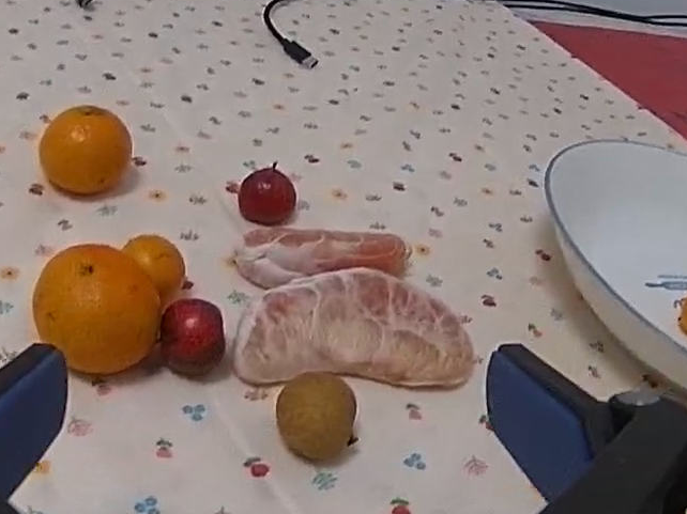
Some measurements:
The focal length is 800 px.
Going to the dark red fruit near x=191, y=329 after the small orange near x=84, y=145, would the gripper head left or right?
Right.

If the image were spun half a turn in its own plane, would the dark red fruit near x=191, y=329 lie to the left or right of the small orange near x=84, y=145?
Left.

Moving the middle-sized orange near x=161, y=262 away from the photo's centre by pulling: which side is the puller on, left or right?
Left.

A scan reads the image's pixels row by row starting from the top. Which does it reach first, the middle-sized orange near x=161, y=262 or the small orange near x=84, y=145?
The small orange.

